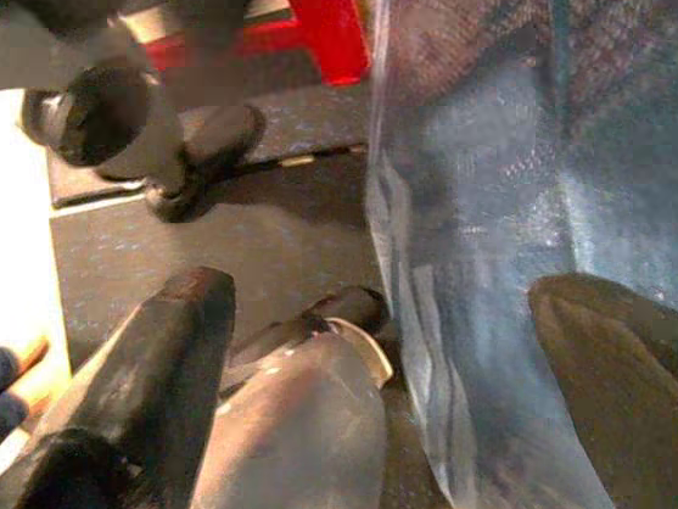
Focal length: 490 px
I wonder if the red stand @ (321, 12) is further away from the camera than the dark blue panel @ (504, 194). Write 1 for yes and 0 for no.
1
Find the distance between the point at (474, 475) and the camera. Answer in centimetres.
27.6 cm.
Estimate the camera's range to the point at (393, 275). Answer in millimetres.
354 mm.
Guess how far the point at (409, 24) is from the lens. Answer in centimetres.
26.4 cm.
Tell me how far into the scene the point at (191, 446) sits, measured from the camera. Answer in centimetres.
7.2 cm.
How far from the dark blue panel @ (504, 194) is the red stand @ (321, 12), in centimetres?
36.8 cm.
